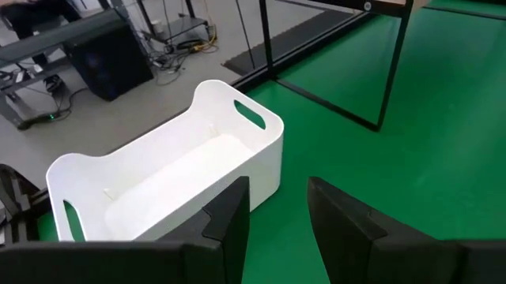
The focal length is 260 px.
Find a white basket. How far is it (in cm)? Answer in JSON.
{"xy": [171, 177], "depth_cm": 30.6}
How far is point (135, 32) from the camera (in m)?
2.27
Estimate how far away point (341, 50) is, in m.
0.46
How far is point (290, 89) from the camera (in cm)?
40.3
